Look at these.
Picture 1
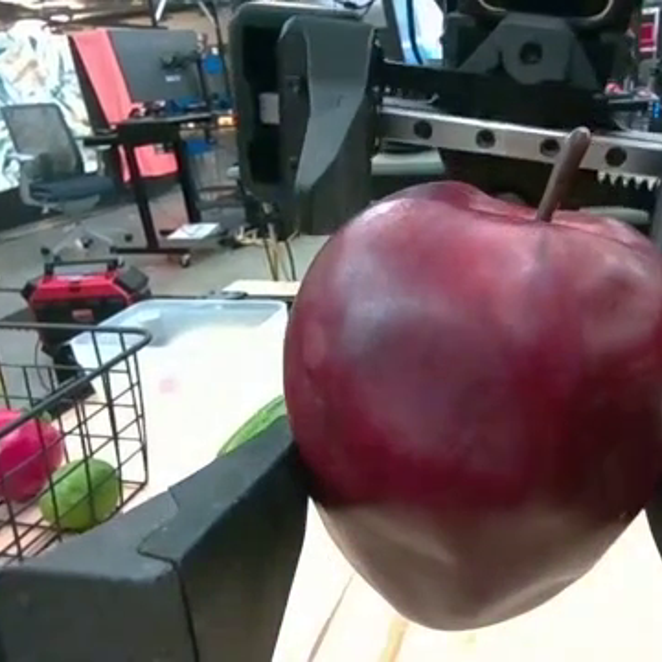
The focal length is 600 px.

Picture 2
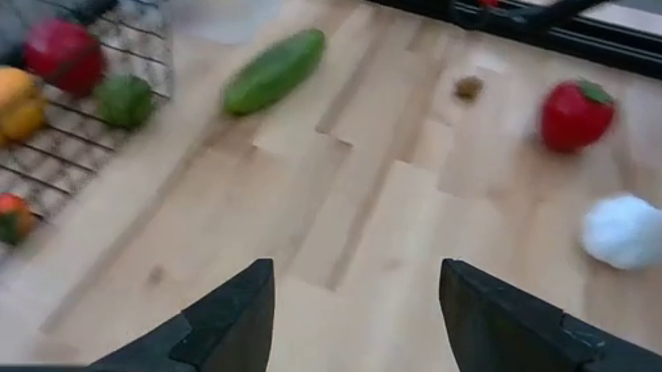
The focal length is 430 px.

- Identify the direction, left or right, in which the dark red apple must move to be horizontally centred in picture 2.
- right
